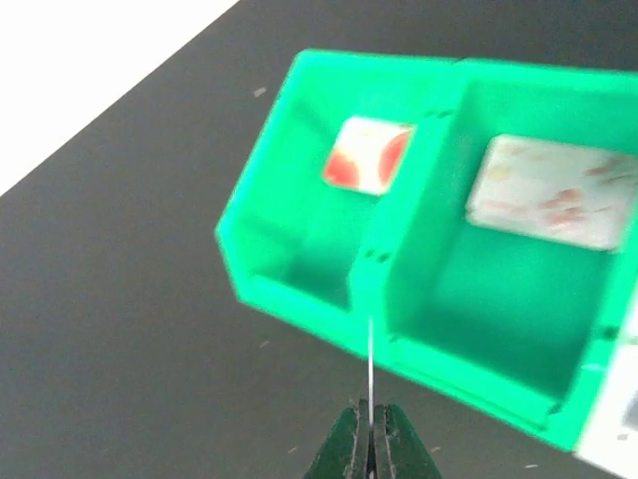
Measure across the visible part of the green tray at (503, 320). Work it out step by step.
Actual size ≈ 18.4 cm
Edges: (383, 366), (515, 64)
Size in pixels = sqrt((515 - 383)^2 + (366 - 64)^2) = 330 px
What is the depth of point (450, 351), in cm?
28.8
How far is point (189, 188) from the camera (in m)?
0.445
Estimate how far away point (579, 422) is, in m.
0.203
